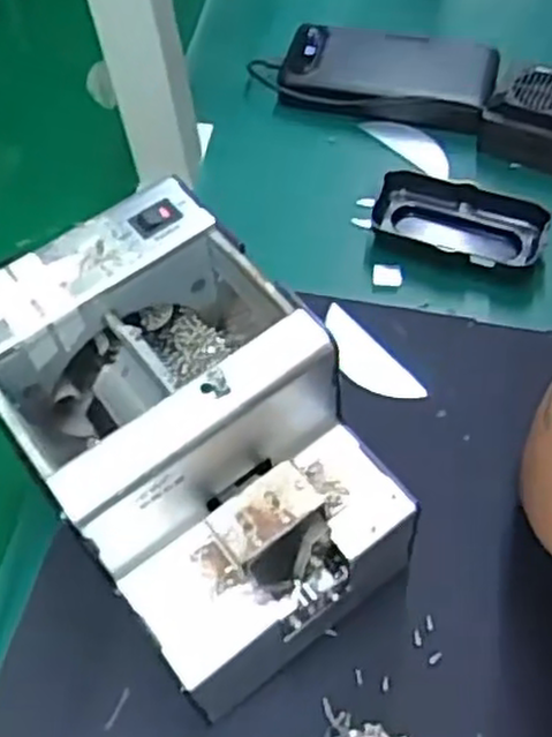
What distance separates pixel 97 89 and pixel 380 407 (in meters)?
0.27

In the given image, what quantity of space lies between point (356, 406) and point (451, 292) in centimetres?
11.1

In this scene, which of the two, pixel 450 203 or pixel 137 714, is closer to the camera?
pixel 137 714

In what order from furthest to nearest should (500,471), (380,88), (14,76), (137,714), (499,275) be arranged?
(14,76) → (380,88) → (499,275) → (500,471) → (137,714)

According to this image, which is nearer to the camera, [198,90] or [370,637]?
[370,637]

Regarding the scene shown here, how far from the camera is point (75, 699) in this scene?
1.350ft

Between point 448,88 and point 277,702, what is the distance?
432 millimetres

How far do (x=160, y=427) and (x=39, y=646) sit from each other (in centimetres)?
16.9

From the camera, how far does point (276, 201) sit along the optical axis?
0.59 m

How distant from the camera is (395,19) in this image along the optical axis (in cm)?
74.1

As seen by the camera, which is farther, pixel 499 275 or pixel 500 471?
pixel 499 275

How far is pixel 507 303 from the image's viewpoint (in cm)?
53.2

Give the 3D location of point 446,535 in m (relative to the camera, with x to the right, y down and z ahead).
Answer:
(0.089, 0.087, 0.442)

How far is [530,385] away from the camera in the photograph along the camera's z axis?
1.602ft

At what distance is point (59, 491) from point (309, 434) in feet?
0.39

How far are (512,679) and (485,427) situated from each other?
136mm

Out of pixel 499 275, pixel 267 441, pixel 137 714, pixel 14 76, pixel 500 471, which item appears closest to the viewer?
pixel 267 441

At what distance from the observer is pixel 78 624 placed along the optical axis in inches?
16.87

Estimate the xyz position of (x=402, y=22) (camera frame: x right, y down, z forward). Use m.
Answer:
(0.113, -0.309, 0.743)

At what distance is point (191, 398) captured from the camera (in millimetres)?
328

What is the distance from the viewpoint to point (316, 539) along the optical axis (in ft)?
1.17

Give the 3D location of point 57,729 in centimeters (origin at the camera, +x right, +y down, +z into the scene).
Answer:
(-10.4, 17.1, 40.5)

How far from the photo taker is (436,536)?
0.44m
